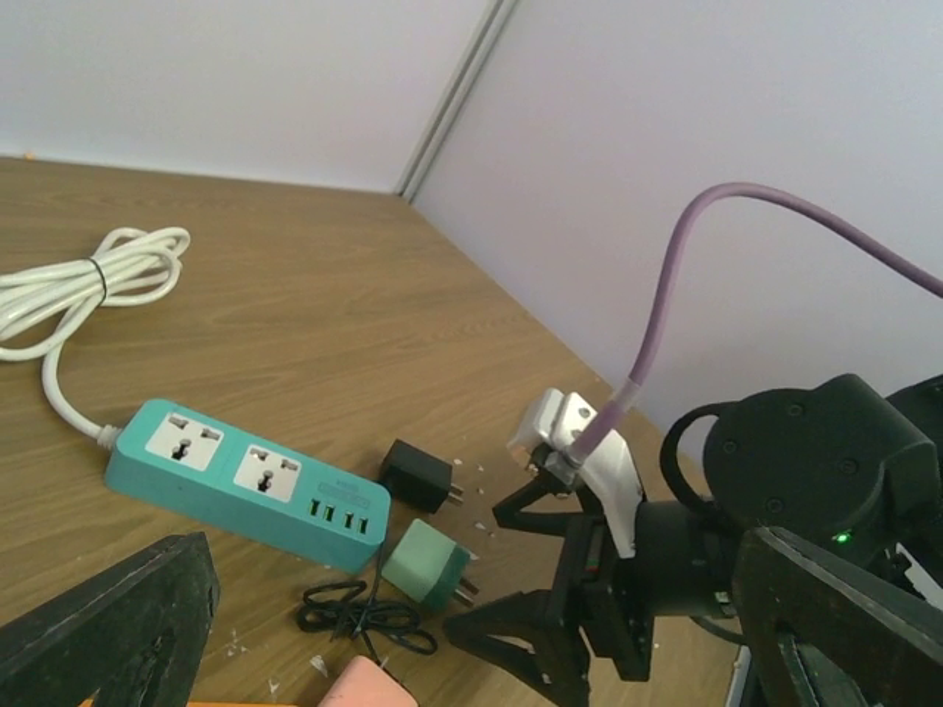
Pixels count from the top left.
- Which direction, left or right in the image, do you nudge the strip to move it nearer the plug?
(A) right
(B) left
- (A) right
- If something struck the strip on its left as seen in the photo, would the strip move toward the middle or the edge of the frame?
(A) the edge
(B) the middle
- (B) the middle
